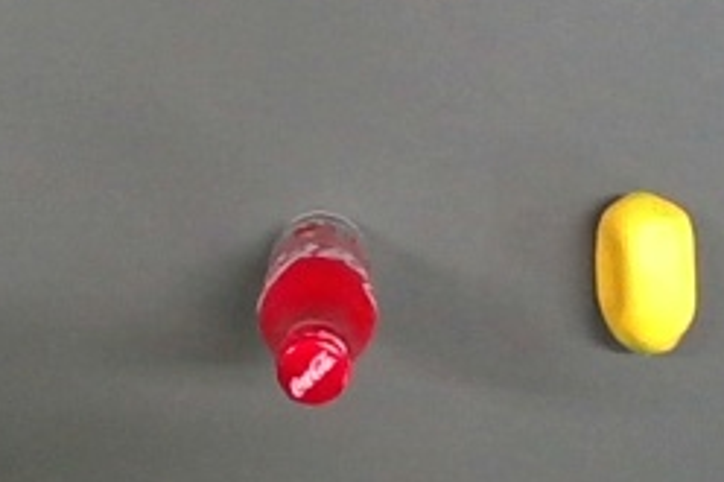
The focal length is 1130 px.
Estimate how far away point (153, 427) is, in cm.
60.4
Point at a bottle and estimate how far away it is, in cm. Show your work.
Pixel: (316, 293)
Edges: (258, 309), (375, 309)
Span in pixels = 375 − 258 = 117 px
Real span ≈ 4.9 cm
Distance from the camera = focal length × real span / span in pixels = 1130 × 4.9 / 117 = 47.3 cm
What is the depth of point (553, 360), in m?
0.600
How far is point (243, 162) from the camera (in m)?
0.584
